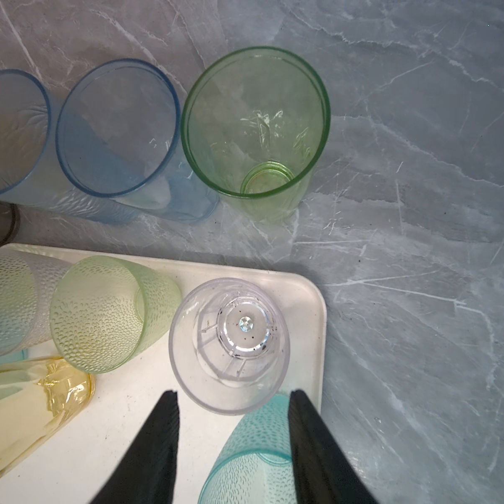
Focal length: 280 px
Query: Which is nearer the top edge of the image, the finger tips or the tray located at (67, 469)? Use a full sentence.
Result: The finger tips are closer to the top edge than the tray located at (67, 469).
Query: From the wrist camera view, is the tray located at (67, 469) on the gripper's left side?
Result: Yes
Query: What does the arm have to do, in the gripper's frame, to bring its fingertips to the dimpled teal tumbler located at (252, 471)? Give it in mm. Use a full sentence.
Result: The hand-frame displacement from the fingertips to the dimpled teal tumbler located at (252, 471) is 9 mm right, 89 mm down and 25 mm forward.
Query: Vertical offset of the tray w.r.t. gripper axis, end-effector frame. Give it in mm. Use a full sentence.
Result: In the gripper's own frame, the tray's up/down displacement from the approach line is 241 mm down.
